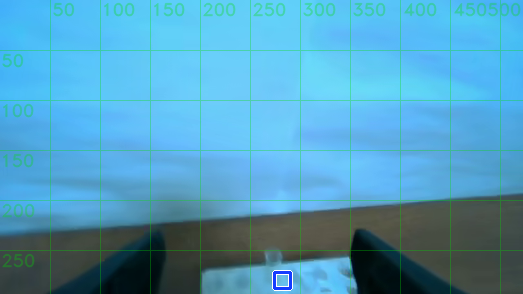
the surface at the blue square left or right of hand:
Right.
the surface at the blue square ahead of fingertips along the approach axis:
12.4 cm.
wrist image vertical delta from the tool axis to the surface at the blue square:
Down by 18.4 cm.
